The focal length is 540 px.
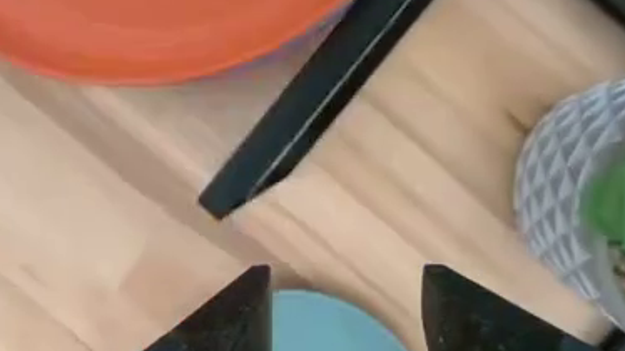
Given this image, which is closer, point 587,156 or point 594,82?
point 587,156

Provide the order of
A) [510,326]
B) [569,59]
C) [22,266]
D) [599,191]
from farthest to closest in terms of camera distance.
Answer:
[22,266] > [569,59] > [599,191] > [510,326]

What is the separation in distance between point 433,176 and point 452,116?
0.041m

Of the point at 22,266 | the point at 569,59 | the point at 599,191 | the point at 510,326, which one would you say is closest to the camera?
the point at 510,326

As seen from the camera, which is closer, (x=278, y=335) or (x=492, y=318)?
(x=492, y=318)

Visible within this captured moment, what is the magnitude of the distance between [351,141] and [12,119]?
0.234 meters

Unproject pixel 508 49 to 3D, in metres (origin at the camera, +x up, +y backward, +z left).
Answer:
(0.079, -0.344, -0.123)

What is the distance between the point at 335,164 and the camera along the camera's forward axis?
1.185ft

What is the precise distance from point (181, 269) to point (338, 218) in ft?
0.376

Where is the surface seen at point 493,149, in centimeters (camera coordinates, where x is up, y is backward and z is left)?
(1.7, -35.4, -11.7)

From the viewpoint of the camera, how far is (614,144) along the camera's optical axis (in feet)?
0.748

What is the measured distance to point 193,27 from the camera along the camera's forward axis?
17.7 cm

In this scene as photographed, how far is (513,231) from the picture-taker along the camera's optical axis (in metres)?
0.358

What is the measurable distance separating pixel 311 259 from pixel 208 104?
0.125m

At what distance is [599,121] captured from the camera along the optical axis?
0.820ft

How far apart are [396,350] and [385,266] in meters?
0.056

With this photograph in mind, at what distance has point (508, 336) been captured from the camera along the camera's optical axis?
74 millimetres

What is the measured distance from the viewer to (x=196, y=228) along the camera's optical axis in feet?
1.213

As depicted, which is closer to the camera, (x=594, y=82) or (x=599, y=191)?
(x=599, y=191)

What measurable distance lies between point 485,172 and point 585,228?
121 mm

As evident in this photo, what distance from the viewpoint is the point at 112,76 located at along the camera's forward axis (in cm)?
17.2

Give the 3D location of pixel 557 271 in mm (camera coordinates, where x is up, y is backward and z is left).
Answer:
(-53, -301, -136)

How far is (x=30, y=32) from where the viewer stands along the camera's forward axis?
176 millimetres
